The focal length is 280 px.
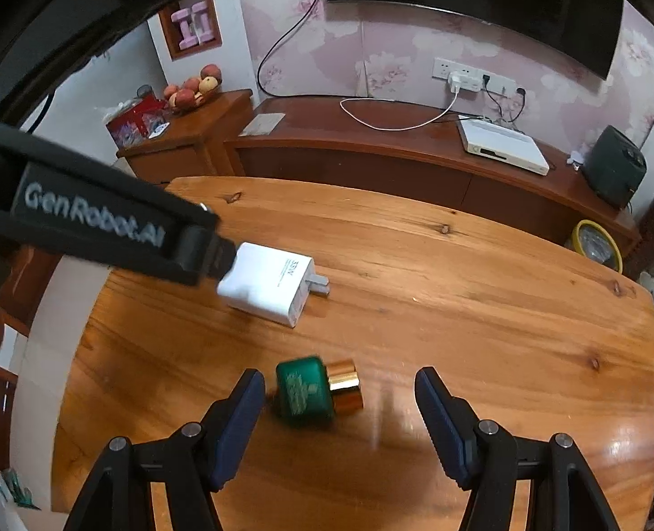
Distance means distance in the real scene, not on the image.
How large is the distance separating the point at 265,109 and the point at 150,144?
49.2 centimetres

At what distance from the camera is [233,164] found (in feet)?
3.211

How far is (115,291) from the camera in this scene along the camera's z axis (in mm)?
217

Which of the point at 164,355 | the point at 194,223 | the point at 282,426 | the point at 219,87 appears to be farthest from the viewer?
the point at 219,87

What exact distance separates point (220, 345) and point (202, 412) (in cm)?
5.0

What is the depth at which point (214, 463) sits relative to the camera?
0.058 meters

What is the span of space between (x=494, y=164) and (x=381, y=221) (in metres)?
0.766

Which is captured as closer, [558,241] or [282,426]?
[282,426]

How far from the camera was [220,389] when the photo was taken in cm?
16.4

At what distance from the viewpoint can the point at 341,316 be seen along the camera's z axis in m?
0.188

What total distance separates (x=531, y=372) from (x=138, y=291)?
337 mm

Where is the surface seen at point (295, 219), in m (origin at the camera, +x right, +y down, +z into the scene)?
(-0.028, -0.040, 0.241)

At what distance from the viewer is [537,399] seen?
0.139 metres

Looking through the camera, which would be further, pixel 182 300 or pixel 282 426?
pixel 182 300

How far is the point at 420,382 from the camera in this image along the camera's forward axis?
99 mm

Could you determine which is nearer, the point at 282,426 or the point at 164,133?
the point at 282,426

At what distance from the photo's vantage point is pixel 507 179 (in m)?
0.722

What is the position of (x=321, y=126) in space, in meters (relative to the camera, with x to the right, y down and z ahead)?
(-0.025, -0.486, 0.884)

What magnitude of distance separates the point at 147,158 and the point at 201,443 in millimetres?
1147

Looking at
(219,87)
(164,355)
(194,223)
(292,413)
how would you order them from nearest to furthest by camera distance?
(194,223)
(292,413)
(164,355)
(219,87)

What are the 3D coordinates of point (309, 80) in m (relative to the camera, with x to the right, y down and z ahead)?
(-0.085, -0.806, 1.005)

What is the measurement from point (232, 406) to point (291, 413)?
0.052m

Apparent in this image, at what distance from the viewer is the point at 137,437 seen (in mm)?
143
